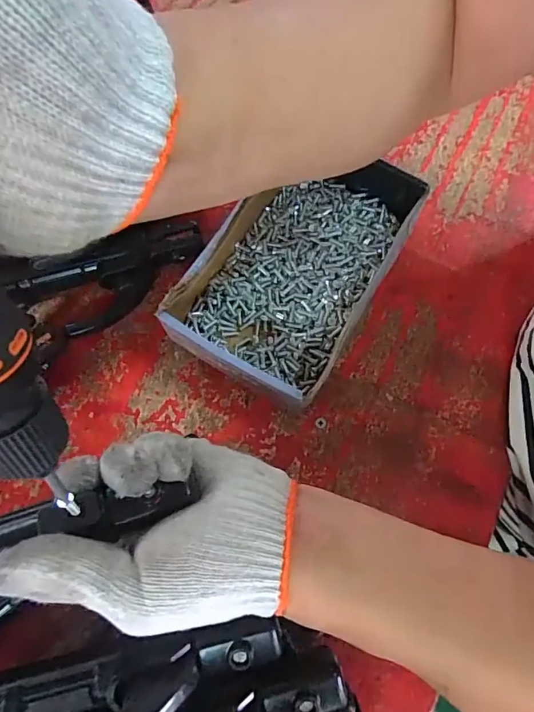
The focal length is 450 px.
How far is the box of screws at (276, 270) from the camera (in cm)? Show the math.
Opposite edges: (385, 160), (254, 385)
Actual size ≈ 20.5 cm
Size in the image = sqrt((385 - 254)^2 + (385 - 160)^2) = 260 px
Depth = focal length * actual size / size in the image = 450 * 20.5 / 260 = 35.5 cm
